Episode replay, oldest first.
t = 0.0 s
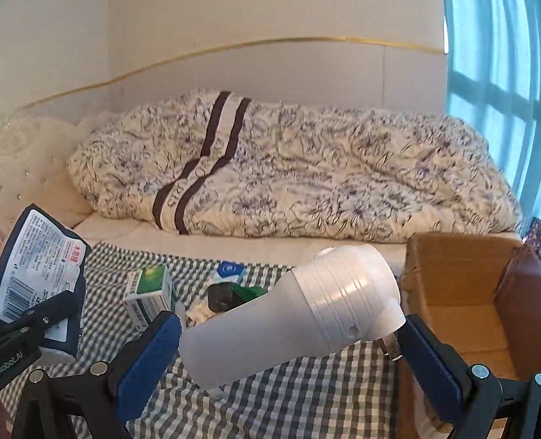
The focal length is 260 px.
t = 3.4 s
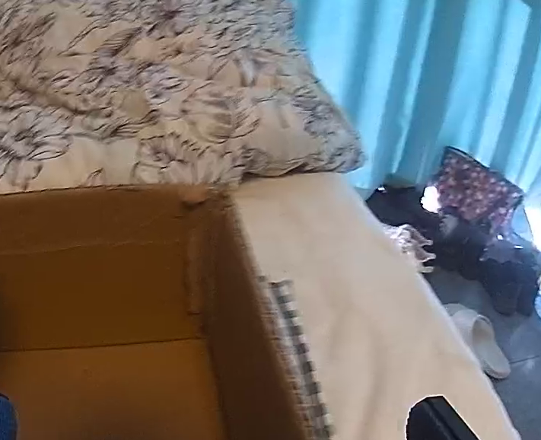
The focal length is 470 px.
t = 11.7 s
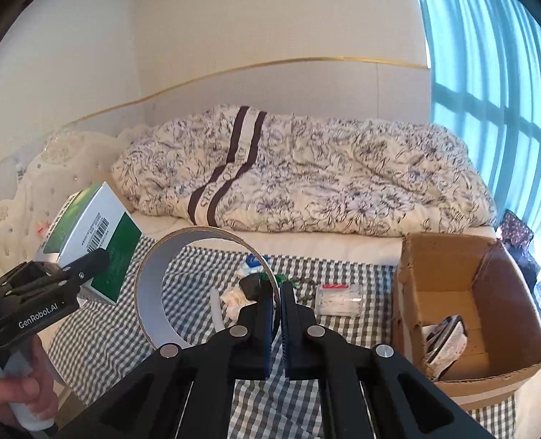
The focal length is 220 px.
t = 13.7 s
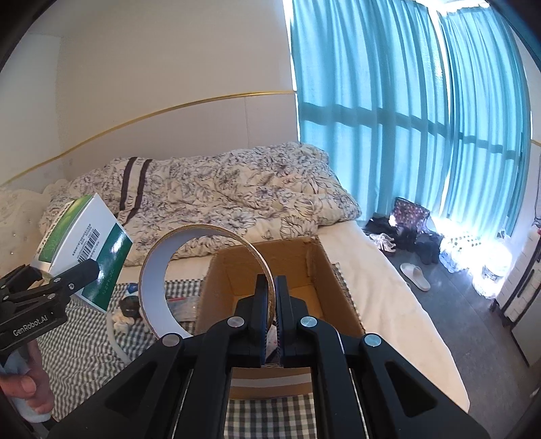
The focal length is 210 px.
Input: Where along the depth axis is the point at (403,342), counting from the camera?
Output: 31.7 centimetres
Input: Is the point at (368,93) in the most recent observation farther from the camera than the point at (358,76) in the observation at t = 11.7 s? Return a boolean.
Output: true
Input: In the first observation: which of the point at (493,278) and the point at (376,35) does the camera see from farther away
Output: the point at (376,35)
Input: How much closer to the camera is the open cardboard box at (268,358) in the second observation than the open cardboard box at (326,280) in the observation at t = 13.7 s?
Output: 17.6 centimetres
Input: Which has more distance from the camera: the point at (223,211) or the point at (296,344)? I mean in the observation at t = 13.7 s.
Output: the point at (223,211)
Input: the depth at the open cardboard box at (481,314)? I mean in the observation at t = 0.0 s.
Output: 32.4 centimetres
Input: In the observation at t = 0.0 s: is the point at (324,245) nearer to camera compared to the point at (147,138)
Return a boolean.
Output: true
